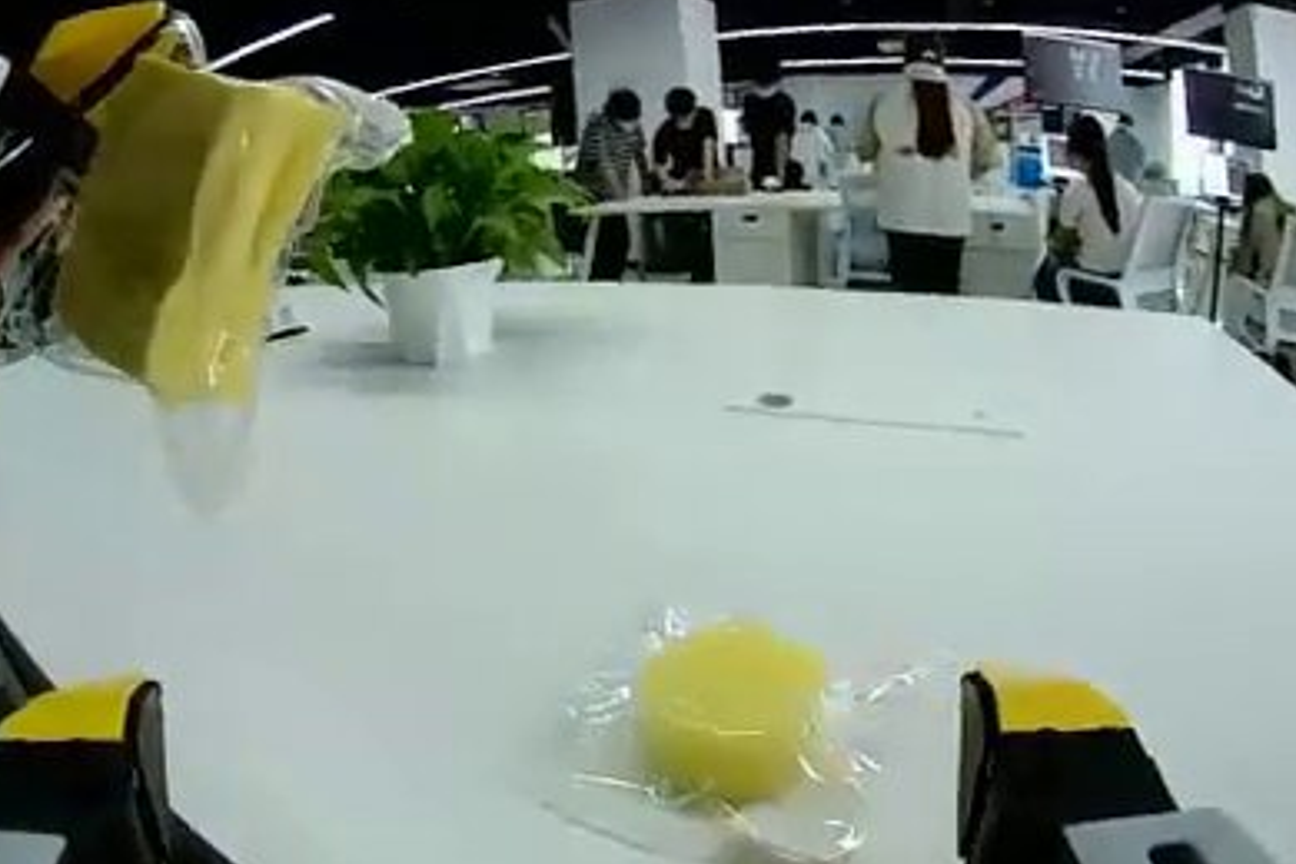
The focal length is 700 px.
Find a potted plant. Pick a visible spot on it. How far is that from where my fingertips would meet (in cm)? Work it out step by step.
Where the fingertips would meet: pixel (623, 665), depth ≈ 12.8 cm
Potted plant: pixel (450, 217), depth ≈ 83.4 cm
Forward = object depth - fingertip depth = 83.4 - 12.8 = 70.6 cm
Right of the fingertips ≈ -15.2 cm
Down from the fingertips ≈ -25.3 cm
Total distance = √(forward² + right² + down²) = √(70.6² + (-15.2)² + (-25.3)²) = 76.5 cm
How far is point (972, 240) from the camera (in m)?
2.694
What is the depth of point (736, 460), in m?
0.560
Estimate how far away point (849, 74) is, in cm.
553.4
